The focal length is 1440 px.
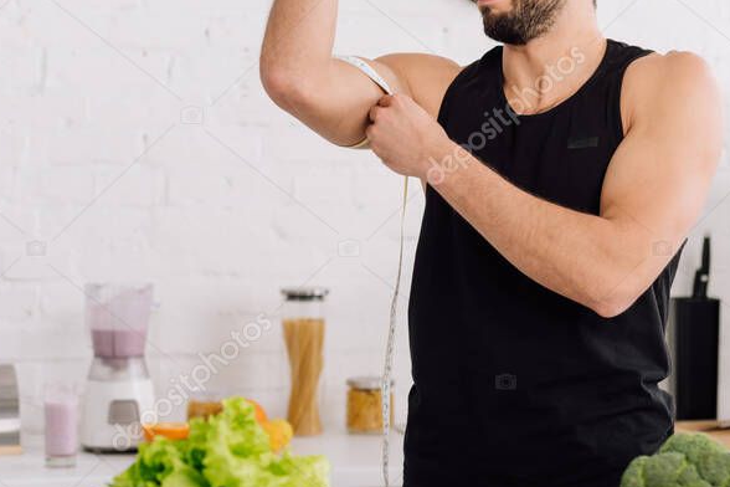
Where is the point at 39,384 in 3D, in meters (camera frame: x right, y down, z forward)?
(-0.70, 0.30, 3.14)

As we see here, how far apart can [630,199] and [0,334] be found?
1.68m

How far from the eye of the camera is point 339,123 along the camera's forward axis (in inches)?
83.9

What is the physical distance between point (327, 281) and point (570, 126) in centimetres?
132

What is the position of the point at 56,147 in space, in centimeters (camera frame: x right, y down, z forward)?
(-66, -21, 312)

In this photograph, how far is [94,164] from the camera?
124 inches

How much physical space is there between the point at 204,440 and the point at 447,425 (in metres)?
0.74

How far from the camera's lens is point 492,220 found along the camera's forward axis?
6.10 feet

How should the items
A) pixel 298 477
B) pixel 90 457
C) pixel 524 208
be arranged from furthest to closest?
1. pixel 90 457
2. pixel 524 208
3. pixel 298 477

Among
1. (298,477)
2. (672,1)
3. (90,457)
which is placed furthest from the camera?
(672,1)

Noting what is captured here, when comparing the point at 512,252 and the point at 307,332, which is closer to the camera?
the point at 512,252

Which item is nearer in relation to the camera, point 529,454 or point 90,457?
point 529,454

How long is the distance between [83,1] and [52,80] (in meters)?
0.18

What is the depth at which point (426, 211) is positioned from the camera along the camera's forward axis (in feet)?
6.93

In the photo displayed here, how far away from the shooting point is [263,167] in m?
3.22

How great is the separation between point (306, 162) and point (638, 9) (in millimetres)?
887

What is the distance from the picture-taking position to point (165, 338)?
320 centimetres

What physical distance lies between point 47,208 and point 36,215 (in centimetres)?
3

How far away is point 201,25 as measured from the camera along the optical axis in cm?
318

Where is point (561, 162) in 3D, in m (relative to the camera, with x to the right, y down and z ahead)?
(0.28, -0.11, 2.01)

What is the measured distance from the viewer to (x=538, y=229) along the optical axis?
6.06ft

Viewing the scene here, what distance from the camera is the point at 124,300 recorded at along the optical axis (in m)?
3.01

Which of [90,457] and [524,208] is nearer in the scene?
[524,208]
